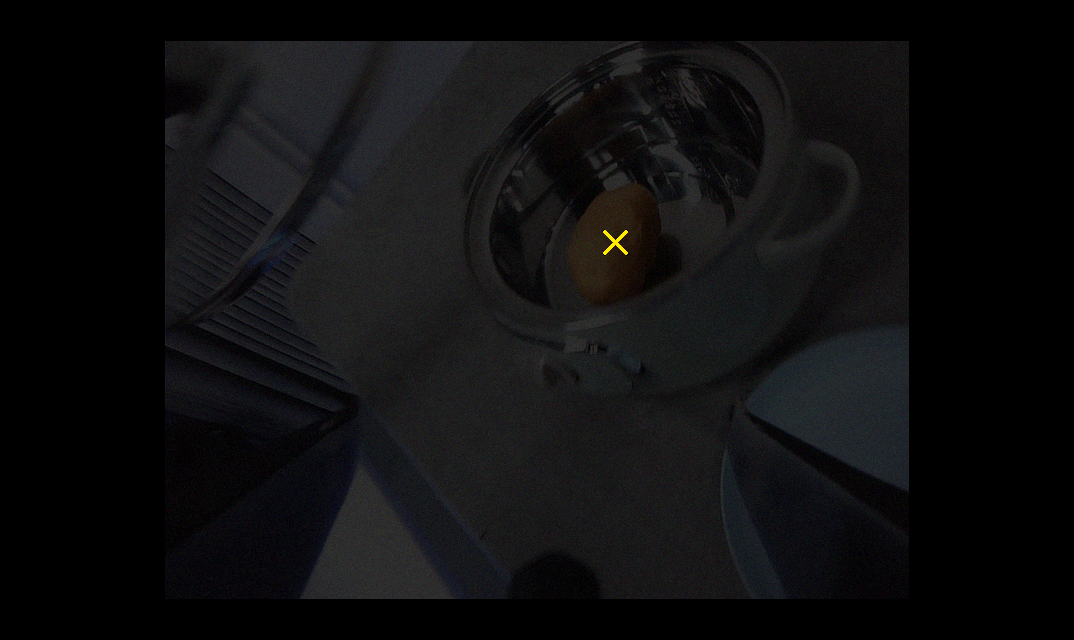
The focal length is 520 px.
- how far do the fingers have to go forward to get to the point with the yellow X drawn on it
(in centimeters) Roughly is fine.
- Estimated 25 centimetres.
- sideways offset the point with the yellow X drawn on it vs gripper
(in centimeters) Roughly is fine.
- Probably 5 centimetres to the right.
